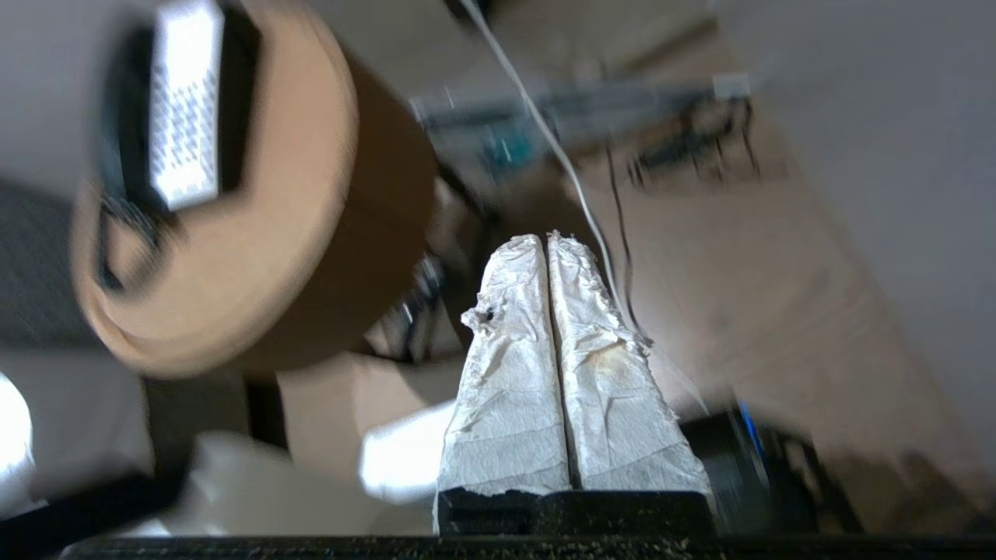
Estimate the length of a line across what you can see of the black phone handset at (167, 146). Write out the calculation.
Actual size: about 13.5 cm
Edges: (100, 137), (244, 157)
Apparent size = sqrt((244 - 100)^2 + (157 - 137)^2) = 145 px
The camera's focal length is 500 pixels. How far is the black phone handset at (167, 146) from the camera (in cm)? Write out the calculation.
Distance from the camera = focal length * actual size / apparent size = 500 * 13.5 / 145 = 46.6 cm
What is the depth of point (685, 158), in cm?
87.5
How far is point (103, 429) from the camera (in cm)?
78.7
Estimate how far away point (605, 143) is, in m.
0.939
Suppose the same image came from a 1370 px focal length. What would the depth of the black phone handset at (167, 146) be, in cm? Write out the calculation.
Distance from the camera = focal length * actual size / apparent size = 1370 * 13.5 / 145 = 127.6 cm
